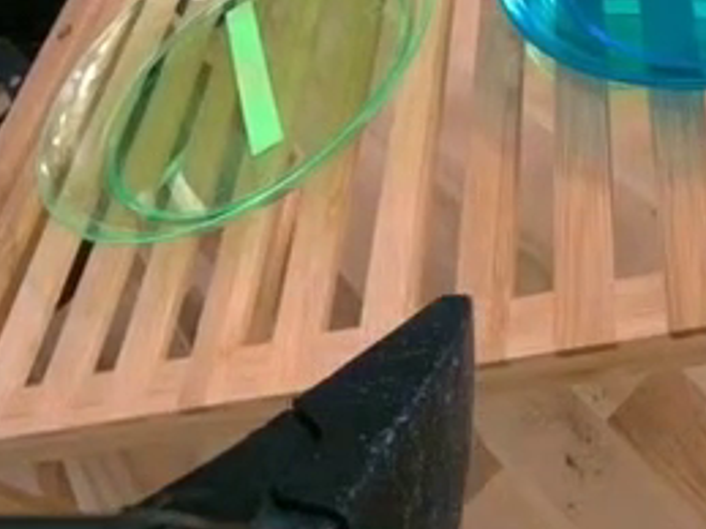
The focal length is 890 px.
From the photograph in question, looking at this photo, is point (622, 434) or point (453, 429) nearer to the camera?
point (453, 429)

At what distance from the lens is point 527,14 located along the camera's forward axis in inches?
9.75

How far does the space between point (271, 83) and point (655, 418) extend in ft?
0.673

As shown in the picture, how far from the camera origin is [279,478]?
6.7 centimetres

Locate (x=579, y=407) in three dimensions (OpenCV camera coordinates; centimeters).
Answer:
(9.9, 6.3, 38.5)

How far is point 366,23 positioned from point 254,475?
0.268m

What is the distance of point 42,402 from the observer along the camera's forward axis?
29.4cm

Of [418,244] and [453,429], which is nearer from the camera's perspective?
[453,429]

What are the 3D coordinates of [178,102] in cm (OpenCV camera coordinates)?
(-6.2, -6.1, 34.5)

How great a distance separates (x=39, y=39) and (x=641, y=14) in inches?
21.23

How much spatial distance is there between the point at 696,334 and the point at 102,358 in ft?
0.601

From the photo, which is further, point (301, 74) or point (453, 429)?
point (301, 74)

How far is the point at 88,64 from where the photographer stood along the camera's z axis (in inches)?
15.24

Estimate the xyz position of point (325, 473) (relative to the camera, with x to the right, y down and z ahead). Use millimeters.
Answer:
(-2, 15, 67)

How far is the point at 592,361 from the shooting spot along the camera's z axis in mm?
203

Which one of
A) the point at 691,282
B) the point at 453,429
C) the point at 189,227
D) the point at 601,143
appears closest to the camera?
the point at 453,429

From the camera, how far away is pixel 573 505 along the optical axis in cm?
36.3

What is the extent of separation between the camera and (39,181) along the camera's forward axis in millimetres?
352

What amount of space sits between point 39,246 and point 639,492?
24.3 centimetres

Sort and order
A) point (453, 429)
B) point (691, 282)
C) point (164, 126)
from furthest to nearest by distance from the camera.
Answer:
1. point (164, 126)
2. point (691, 282)
3. point (453, 429)

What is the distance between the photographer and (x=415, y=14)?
30.0 centimetres

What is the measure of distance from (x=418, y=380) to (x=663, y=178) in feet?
0.491

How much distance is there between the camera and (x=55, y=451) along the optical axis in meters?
0.288
